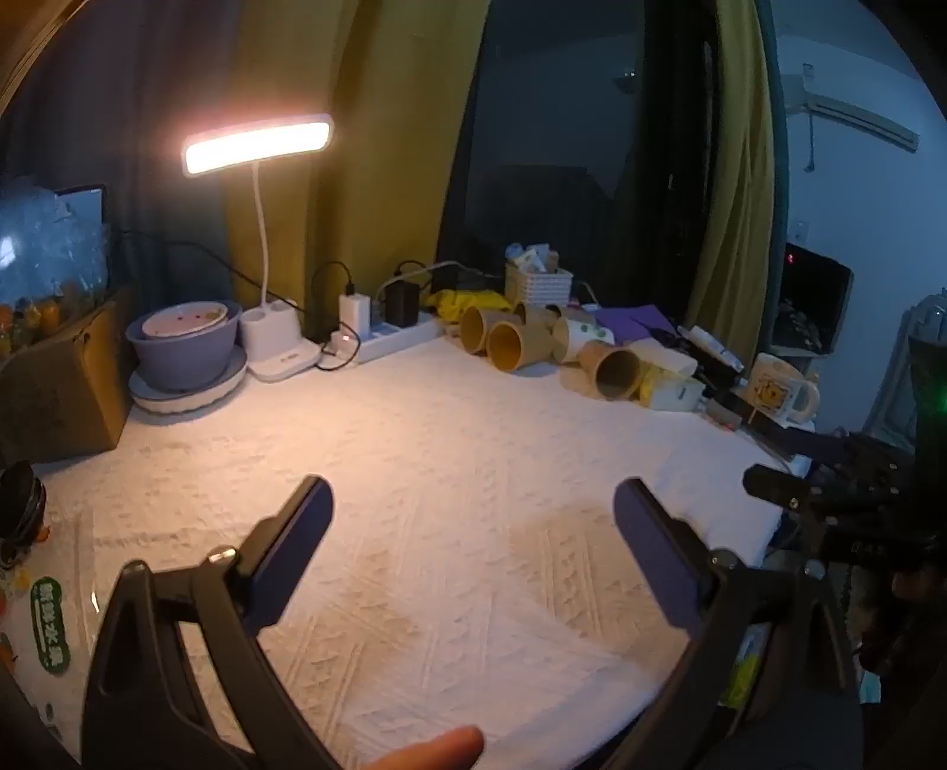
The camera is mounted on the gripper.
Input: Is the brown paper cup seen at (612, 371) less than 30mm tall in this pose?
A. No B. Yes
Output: A
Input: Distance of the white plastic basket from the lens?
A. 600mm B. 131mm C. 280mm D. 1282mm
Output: A
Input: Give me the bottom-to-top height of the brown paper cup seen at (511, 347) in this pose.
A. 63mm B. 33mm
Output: A
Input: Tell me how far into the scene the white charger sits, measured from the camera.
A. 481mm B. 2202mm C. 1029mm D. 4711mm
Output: A
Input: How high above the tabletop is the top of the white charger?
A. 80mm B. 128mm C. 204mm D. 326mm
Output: A
